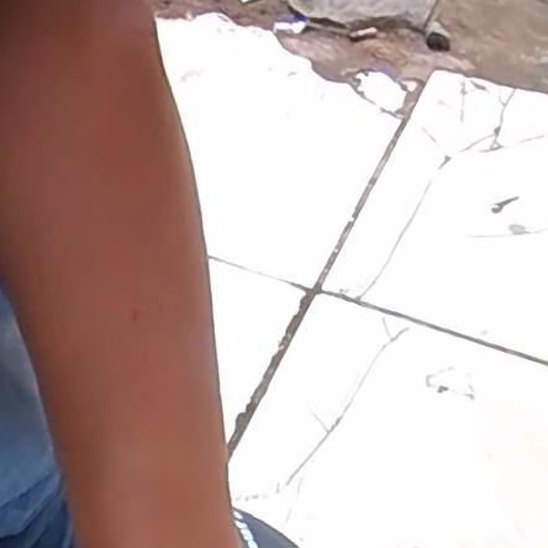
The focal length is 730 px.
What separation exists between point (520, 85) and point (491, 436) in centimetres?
43.4

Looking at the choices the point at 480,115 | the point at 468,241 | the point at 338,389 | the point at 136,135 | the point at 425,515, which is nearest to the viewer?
the point at 136,135

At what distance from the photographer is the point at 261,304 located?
582mm

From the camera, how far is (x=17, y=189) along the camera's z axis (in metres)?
0.22

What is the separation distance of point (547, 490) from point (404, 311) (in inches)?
6.75

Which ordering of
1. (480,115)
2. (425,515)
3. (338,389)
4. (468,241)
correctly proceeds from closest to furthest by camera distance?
(425,515) → (338,389) → (468,241) → (480,115)

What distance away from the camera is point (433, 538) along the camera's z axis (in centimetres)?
45.2

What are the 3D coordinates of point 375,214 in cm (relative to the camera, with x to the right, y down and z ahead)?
(9.3, -5.4, 65.4)

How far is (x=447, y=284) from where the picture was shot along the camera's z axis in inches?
23.12

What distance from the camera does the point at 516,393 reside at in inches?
20.55

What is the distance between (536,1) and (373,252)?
48.2 centimetres

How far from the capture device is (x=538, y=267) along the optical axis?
598mm

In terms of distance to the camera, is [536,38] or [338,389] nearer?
[338,389]

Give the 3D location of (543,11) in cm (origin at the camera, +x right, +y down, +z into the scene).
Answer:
(33.3, -32.4, 87.4)

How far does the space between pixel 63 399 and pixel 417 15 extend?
748 mm

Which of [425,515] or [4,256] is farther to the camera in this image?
[425,515]

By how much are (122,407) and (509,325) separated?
40.2 cm

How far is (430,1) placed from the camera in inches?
34.06

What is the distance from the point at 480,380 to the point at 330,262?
16.5cm

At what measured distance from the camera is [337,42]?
0.84 m

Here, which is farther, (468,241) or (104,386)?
(468,241)

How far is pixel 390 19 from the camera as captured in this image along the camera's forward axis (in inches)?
33.36

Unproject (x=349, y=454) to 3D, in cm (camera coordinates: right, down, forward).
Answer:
(5.2, 12.3, 49.4)
